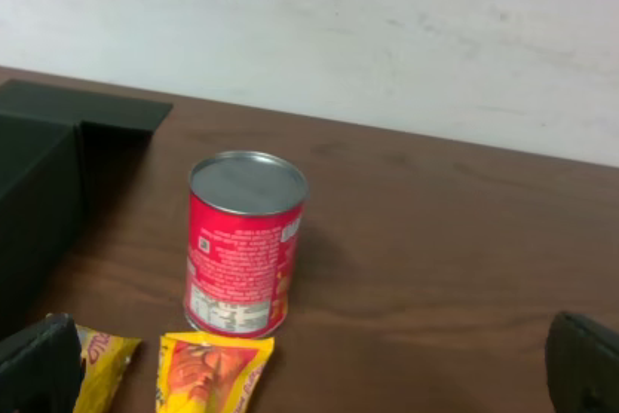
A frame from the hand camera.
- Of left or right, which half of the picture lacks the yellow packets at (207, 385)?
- Right
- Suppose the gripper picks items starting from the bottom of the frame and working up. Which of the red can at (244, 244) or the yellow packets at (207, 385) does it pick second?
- The red can
